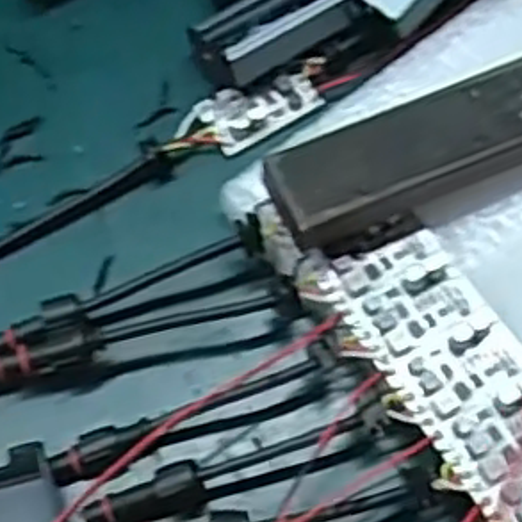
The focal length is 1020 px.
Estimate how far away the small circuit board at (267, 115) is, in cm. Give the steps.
Edges: (214, 138), (312, 85)
Real span ≈ 4.0 cm
Apparent span = sqrt((312 - 214)^2 + (138 - 85)^2) = 111 px
Depth = focal length * real span / apparent span = 1020 * 4.0 / 111 = 36.8 cm
